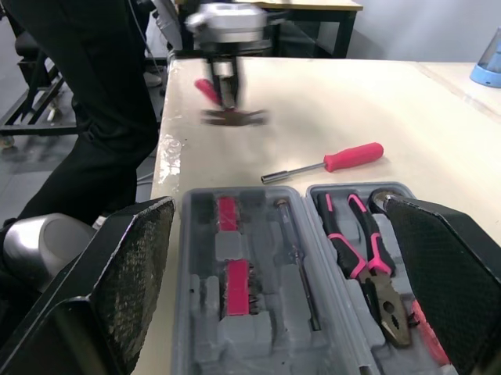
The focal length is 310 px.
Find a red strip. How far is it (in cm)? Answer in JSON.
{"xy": [237, 306], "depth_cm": 22.7}
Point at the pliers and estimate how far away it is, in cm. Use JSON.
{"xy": [373, 273], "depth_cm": 25.5}
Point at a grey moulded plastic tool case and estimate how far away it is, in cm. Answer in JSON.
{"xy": [274, 340], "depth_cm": 21.7}
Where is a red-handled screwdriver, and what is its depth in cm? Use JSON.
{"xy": [364, 154], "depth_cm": 38.7}
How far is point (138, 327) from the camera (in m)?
0.07
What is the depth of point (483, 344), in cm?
6.1
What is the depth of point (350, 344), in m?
0.21
